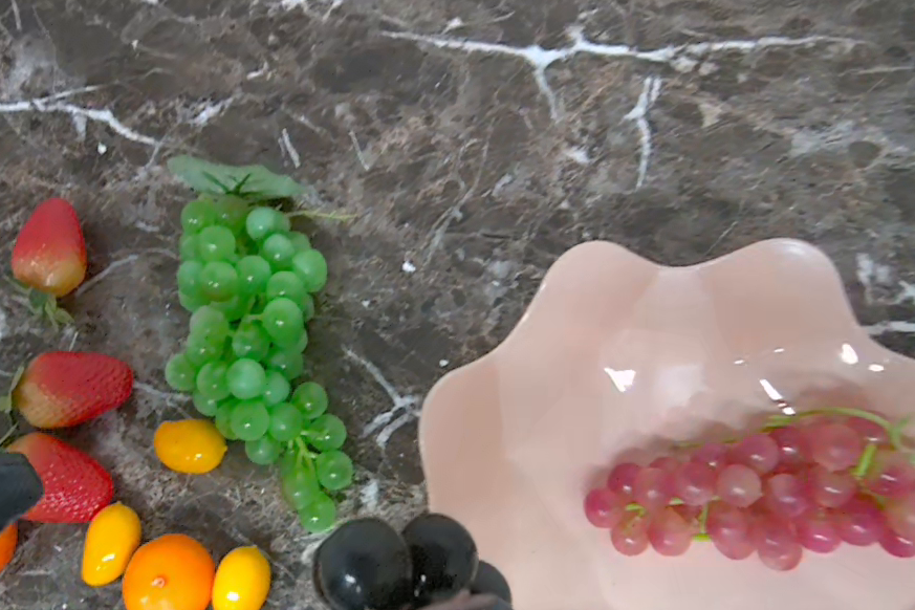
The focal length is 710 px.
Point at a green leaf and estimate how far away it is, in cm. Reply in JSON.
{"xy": [219, 179], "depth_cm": 38.1}
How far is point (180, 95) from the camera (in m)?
0.444
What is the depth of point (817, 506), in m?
0.307
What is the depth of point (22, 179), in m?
0.437
